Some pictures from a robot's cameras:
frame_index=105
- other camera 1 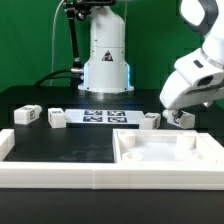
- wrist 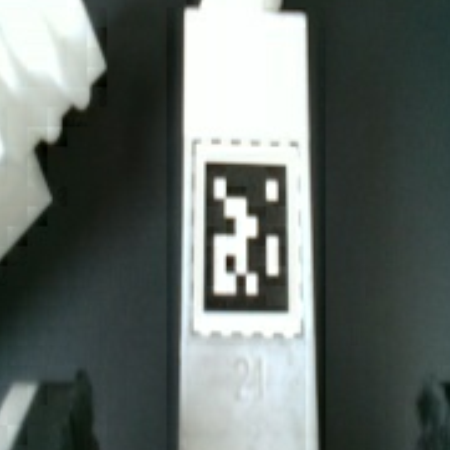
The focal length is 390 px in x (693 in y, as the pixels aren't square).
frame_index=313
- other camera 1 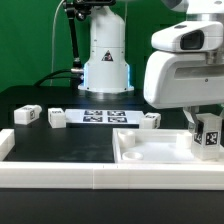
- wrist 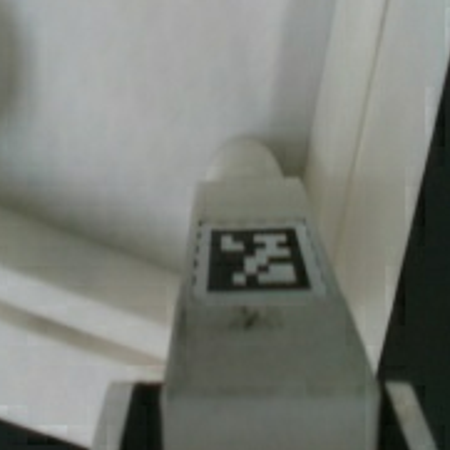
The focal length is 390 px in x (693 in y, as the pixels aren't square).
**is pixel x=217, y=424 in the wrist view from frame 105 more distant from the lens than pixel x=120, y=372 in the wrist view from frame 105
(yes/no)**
no

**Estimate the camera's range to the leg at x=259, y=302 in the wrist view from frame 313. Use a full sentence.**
The depth at the leg at x=259, y=302 in the wrist view from frame 313 is 73 mm.

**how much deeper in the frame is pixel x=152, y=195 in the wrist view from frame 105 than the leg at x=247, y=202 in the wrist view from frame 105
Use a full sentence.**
Pixel x=152, y=195 in the wrist view from frame 105 is farther from the camera than the leg at x=247, y=202 in the wrist view from frame 105 by 31 mm.

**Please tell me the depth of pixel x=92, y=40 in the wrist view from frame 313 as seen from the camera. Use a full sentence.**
The distance between the lens and pixel x=92, y=40 in the wrist view from frame 313 is 129 mm.

